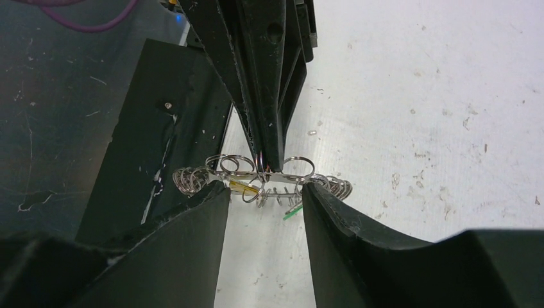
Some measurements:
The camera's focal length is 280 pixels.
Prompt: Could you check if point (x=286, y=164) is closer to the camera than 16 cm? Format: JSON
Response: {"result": false}

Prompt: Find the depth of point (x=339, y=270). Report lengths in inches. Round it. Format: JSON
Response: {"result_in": 3}

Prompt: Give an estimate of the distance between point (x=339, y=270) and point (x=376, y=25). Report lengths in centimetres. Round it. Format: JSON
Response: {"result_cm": 42}

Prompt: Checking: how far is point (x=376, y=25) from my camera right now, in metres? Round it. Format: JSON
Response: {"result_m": 0.41}

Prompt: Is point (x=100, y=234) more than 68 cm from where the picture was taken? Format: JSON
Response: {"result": false}

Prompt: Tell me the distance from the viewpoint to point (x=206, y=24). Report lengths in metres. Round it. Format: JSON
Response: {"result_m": 0.14}

